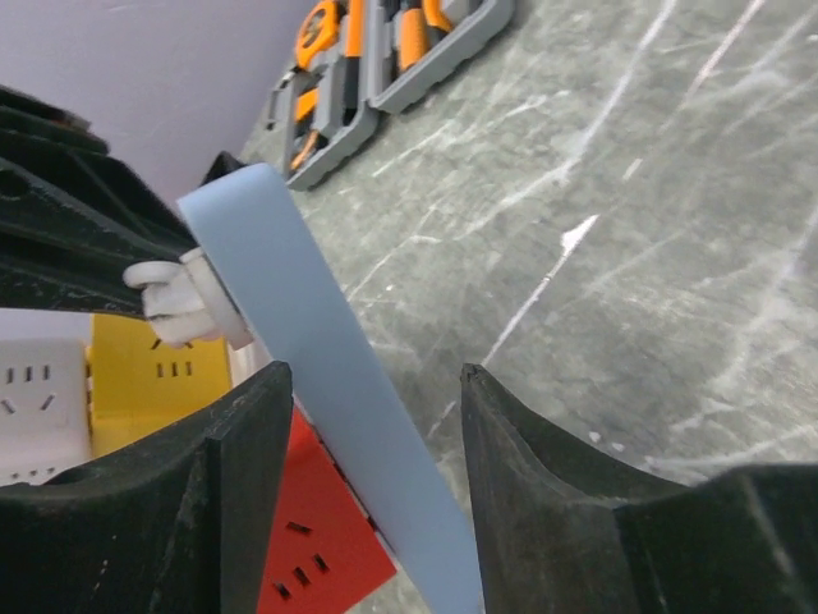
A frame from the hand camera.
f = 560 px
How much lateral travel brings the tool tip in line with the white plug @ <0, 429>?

15 centimeters left

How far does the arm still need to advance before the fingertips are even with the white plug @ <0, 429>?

~2 centimeters

